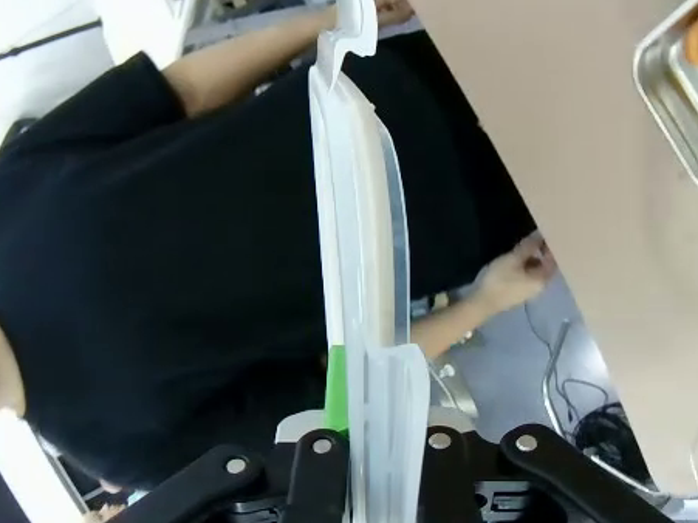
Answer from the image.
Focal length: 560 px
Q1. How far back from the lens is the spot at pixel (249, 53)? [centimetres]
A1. Approximately 67.2 cm

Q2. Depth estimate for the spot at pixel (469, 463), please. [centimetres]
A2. Approximately 10.2 cm

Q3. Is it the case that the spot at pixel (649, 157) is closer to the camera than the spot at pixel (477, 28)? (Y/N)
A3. Y

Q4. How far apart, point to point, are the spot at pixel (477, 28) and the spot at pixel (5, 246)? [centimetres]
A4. Approximately 54.9 cm

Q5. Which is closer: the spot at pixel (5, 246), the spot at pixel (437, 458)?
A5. The spot at pixel (437, 458)

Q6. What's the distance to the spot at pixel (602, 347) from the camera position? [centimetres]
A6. Approximately 57.8 cm

